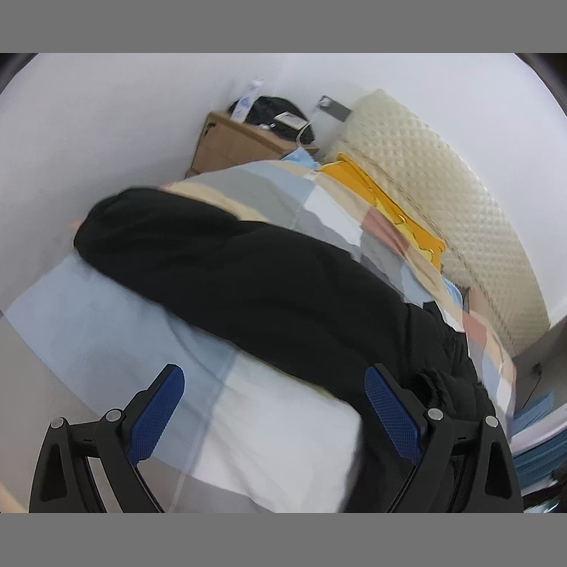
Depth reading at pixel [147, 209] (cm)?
24 centimetres

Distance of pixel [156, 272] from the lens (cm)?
22 centimetres

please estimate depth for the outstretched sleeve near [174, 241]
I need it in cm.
25 centimetres

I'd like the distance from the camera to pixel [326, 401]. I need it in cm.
25 centimetres

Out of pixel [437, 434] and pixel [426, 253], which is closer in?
Pixel [437, 434]

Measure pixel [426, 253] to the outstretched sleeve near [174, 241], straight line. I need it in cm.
80 centimetres

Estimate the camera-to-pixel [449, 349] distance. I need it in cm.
45 centimetres

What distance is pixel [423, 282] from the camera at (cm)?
67 centimetres

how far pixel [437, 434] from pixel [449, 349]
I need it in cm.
55 centimetres

